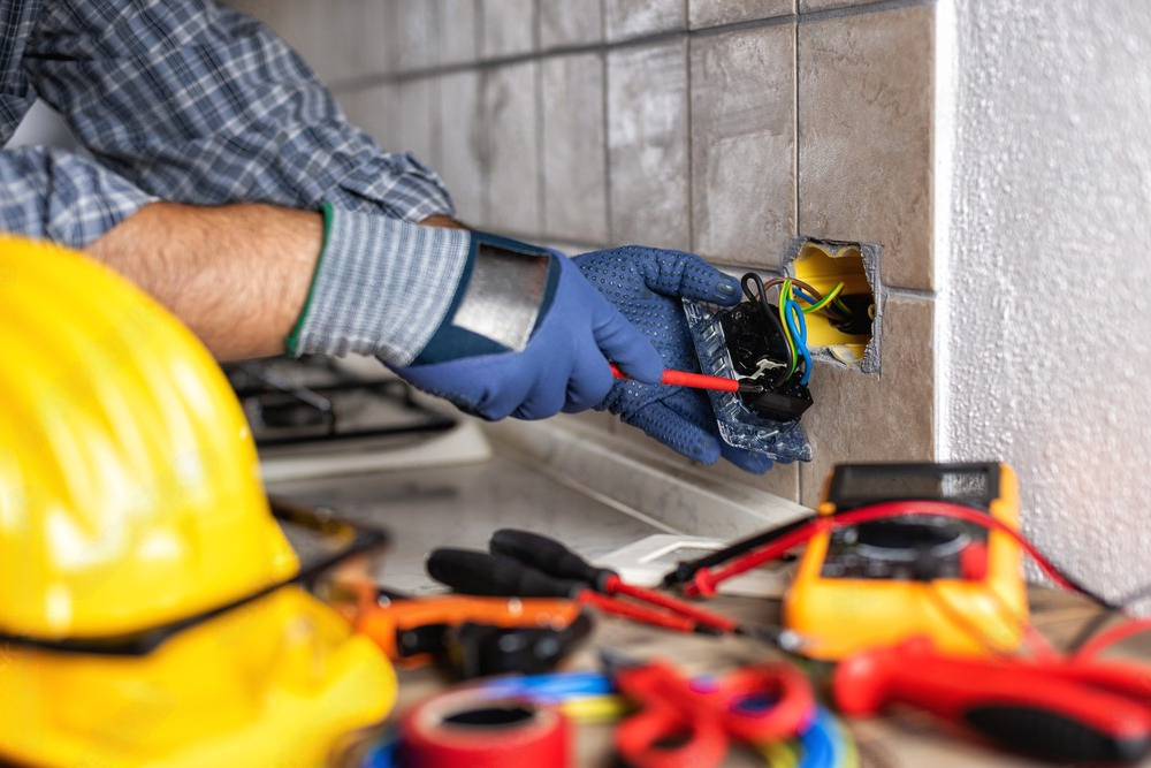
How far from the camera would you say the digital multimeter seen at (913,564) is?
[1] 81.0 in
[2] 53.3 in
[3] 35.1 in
3

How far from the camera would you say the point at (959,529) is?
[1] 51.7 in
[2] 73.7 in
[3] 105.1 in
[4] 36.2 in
4

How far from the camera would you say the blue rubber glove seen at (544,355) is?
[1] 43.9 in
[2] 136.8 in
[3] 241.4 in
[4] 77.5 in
1

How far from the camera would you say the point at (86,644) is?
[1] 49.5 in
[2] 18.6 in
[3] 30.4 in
3

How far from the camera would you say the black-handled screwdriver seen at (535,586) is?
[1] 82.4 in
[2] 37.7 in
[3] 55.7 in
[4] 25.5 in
2

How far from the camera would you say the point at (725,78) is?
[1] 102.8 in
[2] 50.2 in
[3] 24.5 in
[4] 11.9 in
2

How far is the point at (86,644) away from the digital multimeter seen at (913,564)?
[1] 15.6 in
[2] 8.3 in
1

